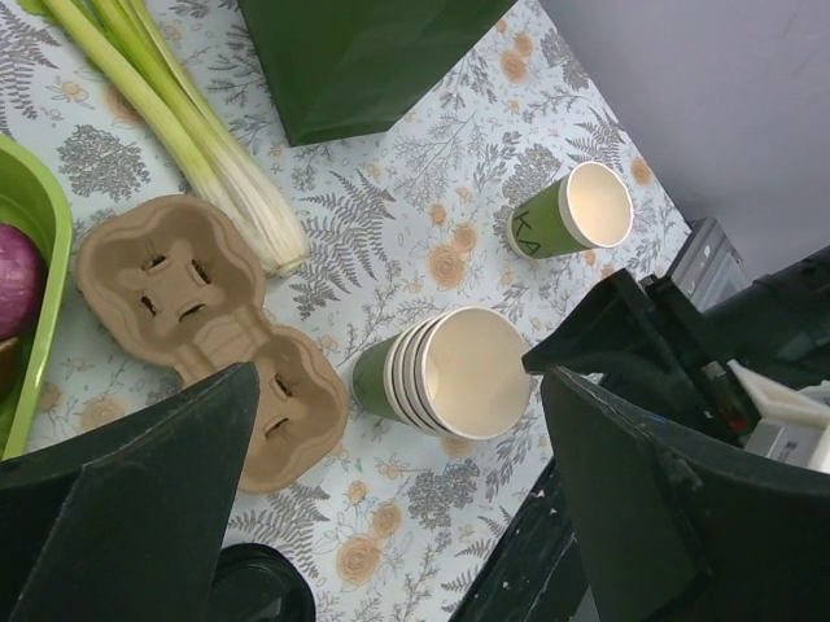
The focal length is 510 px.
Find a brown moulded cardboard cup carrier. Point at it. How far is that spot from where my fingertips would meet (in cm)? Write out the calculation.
Where the fingertips would meet: pixel (400, 377), depth ≈ 14.9 cm
Brown moulded cardboard cup carrier: pixel (171, 277), depth ≈ 37.5 cm
Ahead = object depth - fingertip depth = 37.5 - 14.9 = 22.6 cm
Right of the fingertips ≈ -17.1 cm
Down from the fingertips ≈ -4.6 cm
Total distance = √(ahead² + right² + down²) = √(22.6² + (-17.1)² + (-4.6)²) = 28.7 cm
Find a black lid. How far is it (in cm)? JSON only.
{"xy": [257, 586], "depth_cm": 36.5}
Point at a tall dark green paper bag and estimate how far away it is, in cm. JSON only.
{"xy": [346, 64], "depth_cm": 35.0}
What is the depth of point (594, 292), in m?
0.306
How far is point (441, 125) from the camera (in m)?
0.551
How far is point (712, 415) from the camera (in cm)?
24.2
